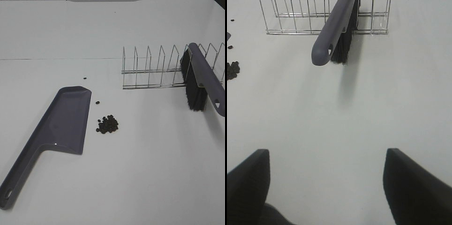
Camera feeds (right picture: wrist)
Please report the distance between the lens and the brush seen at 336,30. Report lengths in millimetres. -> Its depth is about 360 mm.
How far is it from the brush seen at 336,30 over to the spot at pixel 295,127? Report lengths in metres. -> 0.175 m
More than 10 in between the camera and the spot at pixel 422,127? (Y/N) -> Y
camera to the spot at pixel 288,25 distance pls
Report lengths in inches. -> The spot at pixel 288,25 sits about 23.6 in away.
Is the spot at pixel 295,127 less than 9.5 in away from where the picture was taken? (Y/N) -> N
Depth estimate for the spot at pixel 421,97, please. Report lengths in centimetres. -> 43.3 cm or so.
